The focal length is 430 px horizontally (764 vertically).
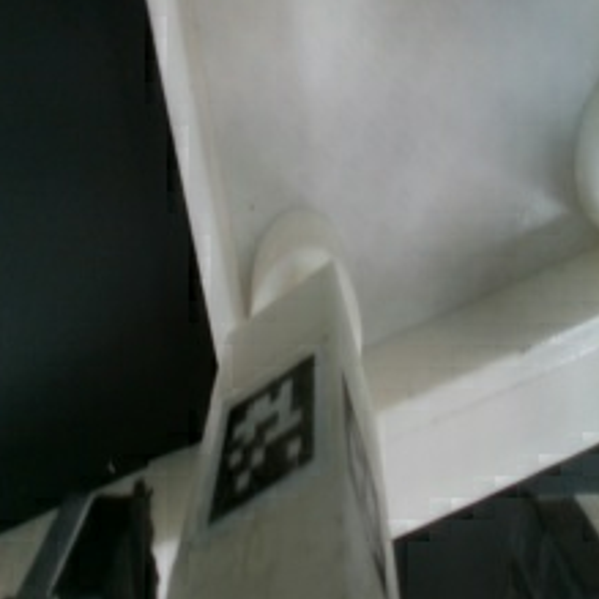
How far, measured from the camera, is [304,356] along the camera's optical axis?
3.56 inches

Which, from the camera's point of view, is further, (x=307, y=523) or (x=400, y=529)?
(x=400, y=529)

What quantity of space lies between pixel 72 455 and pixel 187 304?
2.08 inches

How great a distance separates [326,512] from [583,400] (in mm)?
114

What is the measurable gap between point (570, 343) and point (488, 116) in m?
0.048

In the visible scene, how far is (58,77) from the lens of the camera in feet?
0.426

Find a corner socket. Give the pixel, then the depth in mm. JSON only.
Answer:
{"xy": [288, 255], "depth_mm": 128}

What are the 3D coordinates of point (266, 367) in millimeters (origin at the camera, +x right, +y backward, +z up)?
(-7, -95, -8)

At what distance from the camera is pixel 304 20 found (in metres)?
0.131

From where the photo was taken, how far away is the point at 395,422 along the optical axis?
133 millimetres

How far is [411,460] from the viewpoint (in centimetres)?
13.7

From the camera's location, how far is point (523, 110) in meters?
0.143

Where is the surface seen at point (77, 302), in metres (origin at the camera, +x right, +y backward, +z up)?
(-0.073, -0.144, -0.001)

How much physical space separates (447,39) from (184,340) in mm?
103

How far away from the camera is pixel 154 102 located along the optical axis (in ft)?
0.438

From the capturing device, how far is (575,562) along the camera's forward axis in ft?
0.235

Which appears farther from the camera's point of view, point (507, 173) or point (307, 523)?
point (507, 173)
